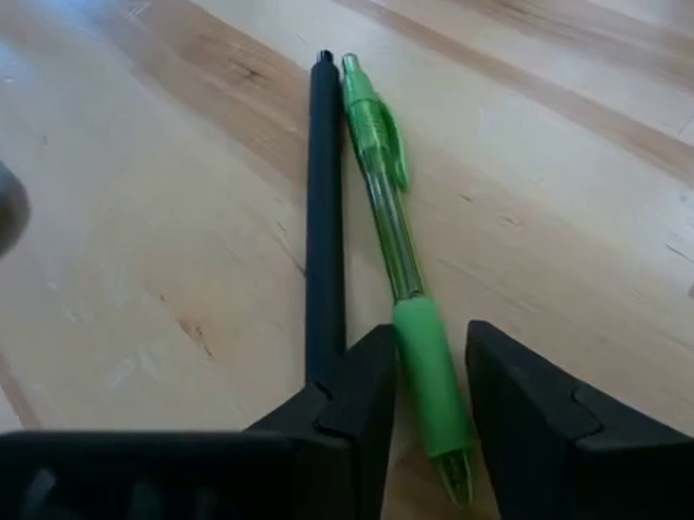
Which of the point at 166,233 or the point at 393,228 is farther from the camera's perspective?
the point at 166,233

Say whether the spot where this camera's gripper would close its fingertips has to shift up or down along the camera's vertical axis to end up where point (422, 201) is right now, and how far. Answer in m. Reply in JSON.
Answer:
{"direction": "up", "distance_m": 0.036}

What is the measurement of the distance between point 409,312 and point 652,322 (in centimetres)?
5.5

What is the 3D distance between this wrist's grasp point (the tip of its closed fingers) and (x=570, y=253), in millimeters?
41

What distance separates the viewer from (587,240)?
111 mm

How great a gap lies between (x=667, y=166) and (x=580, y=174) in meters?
0.023

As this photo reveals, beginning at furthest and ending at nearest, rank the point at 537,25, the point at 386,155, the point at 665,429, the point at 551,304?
the point at 537,25 > the point at 386,155 > the point at 551,304 > the point at 665,429

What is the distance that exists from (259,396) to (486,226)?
0.230 ft

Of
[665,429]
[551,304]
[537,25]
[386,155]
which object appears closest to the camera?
[665,429]

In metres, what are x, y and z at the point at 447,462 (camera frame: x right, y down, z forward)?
(0.020, 0.041, 0.093)

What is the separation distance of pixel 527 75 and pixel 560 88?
1.2 centimetres

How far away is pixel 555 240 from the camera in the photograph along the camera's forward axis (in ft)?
0.371

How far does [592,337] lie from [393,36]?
122 mm

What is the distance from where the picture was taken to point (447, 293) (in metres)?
0.113

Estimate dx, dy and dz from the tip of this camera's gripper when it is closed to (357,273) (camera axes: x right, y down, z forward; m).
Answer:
(-0.018, -0.017, 0.012)

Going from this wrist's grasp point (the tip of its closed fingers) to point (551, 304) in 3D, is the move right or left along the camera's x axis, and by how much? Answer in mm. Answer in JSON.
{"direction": "right", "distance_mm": 27}

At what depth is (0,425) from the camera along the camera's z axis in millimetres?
122

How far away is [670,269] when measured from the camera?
0.338 feet

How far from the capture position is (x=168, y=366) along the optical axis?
0.120 metres

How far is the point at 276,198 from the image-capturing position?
0.456ft

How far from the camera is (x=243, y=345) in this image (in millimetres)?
118

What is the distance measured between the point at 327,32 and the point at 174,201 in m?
0.084

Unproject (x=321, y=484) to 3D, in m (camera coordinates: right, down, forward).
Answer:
(-0.002, 0.019, 0.040)

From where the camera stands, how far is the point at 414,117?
0.471 ft

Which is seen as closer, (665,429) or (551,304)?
(665,429)

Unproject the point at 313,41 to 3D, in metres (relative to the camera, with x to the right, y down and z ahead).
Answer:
(-0.012, -0.080, 0.172)

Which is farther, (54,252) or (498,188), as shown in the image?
(54,252)
